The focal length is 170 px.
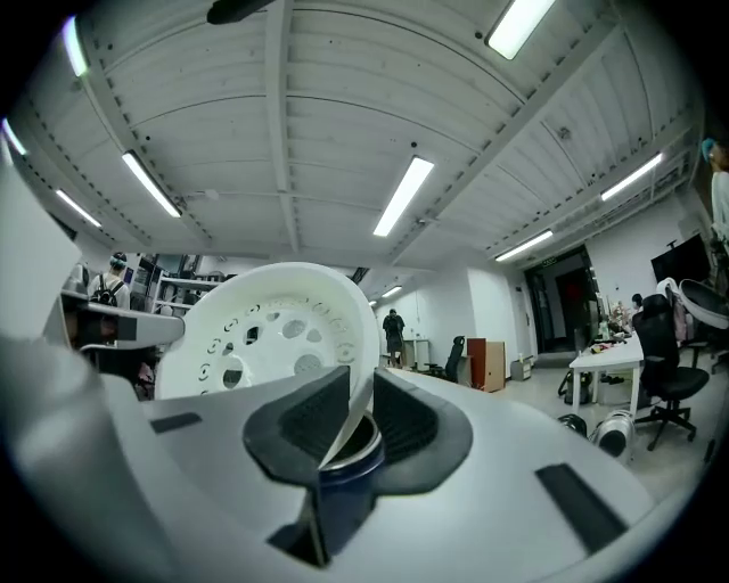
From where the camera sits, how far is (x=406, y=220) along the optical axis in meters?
2.589

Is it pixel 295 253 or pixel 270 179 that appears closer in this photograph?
pixel 270 179

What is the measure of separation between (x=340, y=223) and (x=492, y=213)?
2.484 m

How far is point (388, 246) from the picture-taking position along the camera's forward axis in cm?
336.7

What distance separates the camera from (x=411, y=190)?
1.516 metres

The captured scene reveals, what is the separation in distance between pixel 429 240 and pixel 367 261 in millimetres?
1340

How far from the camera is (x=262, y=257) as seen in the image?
3200 mm

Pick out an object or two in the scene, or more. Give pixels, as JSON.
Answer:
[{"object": "tray", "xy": [268, 331]}]

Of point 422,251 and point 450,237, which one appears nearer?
point 450,237

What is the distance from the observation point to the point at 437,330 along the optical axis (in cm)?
365.5

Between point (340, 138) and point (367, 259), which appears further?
point (367, 259)

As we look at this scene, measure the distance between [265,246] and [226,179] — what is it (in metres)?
1.625

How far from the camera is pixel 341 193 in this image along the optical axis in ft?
6.805

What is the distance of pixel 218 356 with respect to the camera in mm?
151

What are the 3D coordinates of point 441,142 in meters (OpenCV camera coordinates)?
(0.781, -1.425, 1.342)

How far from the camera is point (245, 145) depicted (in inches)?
49.97

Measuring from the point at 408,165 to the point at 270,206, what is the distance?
199.7 cm

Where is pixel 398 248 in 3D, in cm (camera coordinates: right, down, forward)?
(68.6, -71.4, 333.0)
